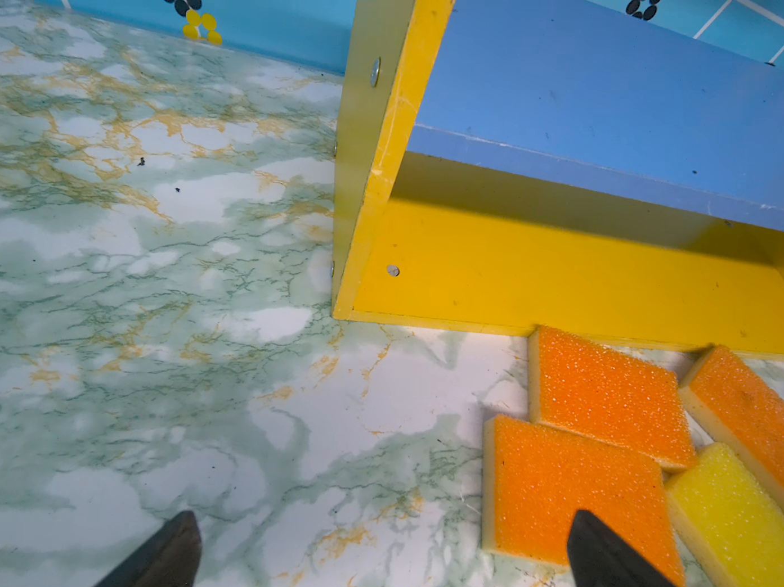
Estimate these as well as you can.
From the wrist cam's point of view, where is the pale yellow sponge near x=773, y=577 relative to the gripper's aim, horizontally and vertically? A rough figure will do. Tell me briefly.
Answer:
Adjust 242mm to the right and 151mm down.
